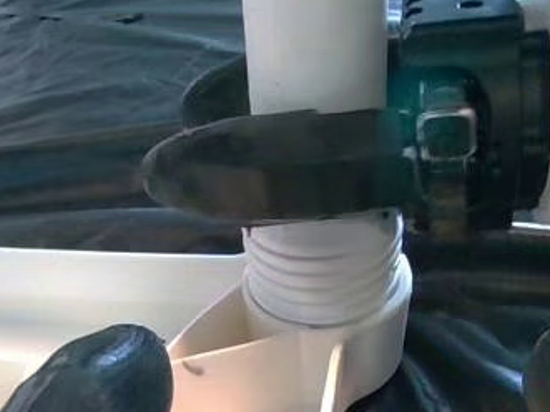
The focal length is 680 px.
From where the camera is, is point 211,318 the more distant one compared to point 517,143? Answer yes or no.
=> yes
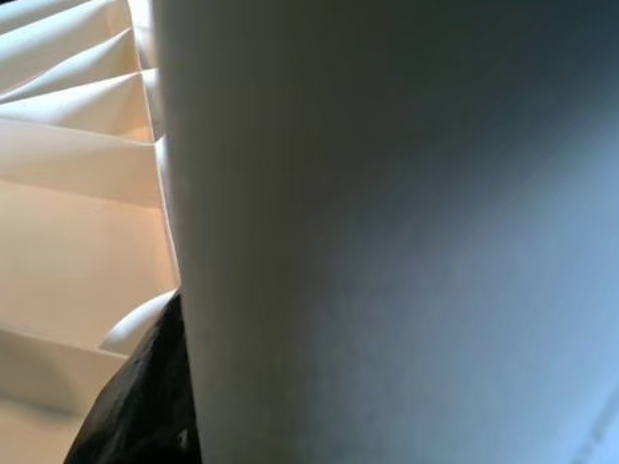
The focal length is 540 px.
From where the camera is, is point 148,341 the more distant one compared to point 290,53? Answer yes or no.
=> yes
